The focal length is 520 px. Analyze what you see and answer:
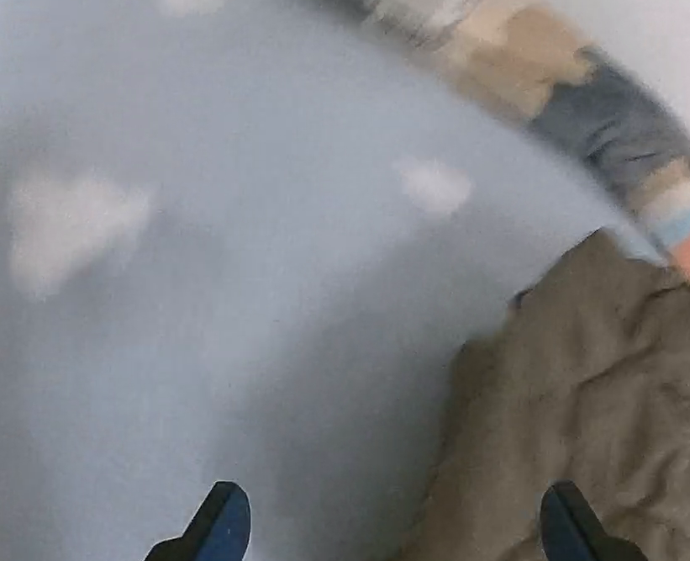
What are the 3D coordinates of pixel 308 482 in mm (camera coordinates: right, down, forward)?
(-19, 100, 245)

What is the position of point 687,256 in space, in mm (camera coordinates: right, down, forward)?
(444, -46, 573)

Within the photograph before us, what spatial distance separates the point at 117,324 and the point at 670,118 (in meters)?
0.715

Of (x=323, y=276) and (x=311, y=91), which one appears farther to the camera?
(x=311, y=91)

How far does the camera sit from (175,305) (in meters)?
0.285

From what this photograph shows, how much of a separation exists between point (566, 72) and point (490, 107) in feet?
0.378

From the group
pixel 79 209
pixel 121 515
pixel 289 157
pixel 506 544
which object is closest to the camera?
pixel 506 544

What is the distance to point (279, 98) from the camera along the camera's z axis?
469mm

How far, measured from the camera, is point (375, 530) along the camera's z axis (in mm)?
238

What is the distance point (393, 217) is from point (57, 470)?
0.305m

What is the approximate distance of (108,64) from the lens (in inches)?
16.25

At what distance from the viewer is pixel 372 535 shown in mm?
236

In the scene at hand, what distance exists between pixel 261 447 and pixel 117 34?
17.24 inches

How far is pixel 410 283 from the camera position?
370 mm

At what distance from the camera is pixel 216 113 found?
41.9cm

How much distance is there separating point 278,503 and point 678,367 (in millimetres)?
227

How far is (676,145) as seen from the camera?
1.928ft

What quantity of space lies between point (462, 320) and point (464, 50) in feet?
1.436

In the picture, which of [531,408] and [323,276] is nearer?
[531,408]

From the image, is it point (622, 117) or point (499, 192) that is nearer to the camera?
point (499, 192)

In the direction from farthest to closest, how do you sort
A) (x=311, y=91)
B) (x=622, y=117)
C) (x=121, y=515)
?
(x=622, y=117)
(x=311, y=91)
(x=121, y=515)

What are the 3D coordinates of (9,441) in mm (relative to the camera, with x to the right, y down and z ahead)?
(-163, 69, 201)

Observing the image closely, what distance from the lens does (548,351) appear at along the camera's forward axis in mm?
235
